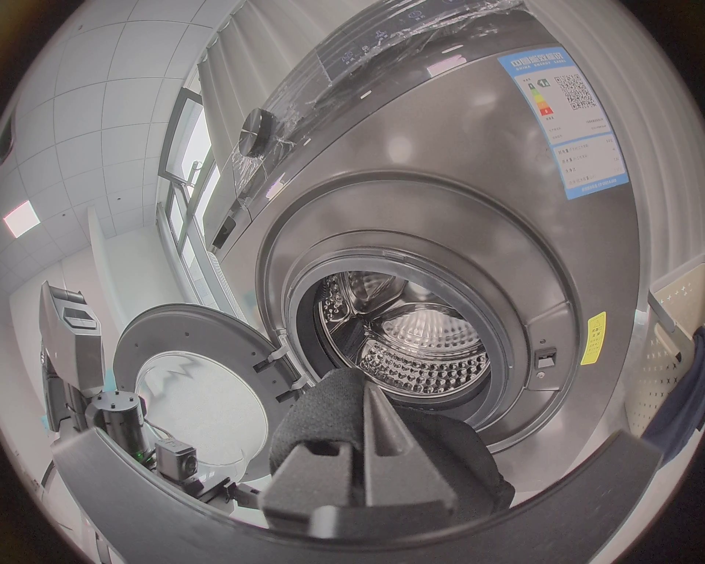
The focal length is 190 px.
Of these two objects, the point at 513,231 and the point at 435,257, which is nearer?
the point at 513,231

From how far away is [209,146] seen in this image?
1.32 meters

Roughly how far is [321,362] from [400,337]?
11.70 inches

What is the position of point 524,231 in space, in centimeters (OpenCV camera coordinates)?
(12.1, -3.5, 10.4)

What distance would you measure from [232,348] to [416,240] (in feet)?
1.10

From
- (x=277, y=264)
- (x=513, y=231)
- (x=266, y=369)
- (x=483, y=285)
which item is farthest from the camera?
(x=266, y=369)

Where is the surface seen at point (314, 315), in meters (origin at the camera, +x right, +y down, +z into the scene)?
(-0.071, 0.062, 0.343)

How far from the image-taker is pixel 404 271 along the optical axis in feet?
0.54

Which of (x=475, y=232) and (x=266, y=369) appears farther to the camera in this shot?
(x=266, y=369)

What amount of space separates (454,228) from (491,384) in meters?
0.17

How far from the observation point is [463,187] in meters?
0.12

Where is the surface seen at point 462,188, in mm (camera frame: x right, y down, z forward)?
(77, -66, 116)

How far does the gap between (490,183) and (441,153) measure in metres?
0.04

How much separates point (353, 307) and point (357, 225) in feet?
1.52

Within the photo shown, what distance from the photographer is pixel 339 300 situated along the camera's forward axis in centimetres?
59.4

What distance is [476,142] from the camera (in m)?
0.10

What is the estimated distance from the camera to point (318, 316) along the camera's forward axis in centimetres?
36.2

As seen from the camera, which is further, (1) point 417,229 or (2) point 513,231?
(1) point 417,229

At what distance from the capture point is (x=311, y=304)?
0.32 meters

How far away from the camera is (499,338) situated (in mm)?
140

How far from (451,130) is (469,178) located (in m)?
0.04

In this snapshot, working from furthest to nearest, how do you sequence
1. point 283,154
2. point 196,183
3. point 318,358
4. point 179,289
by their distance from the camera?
1. point 179,289
2. point 196,183
3. point 318,358
4. point 283,154

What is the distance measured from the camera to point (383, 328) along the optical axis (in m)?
0.60
